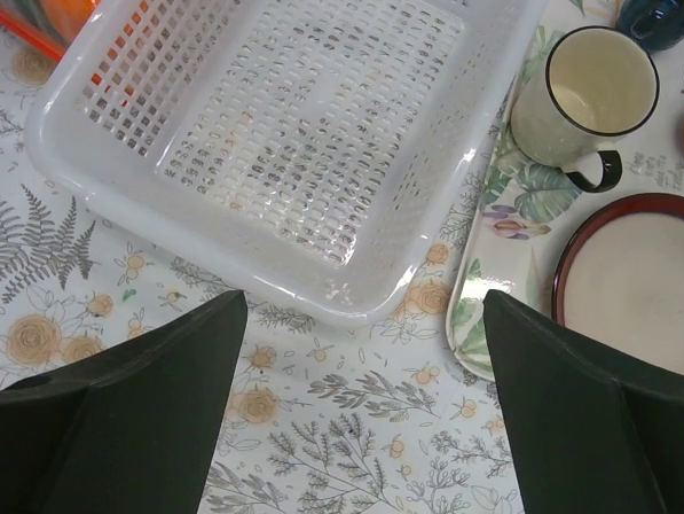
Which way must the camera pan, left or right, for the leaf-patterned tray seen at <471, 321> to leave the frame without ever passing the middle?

Left.

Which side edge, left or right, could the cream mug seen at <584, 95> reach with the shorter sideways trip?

Right.

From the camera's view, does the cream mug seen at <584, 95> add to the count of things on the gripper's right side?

Yes.

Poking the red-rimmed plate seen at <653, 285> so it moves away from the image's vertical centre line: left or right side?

Left.

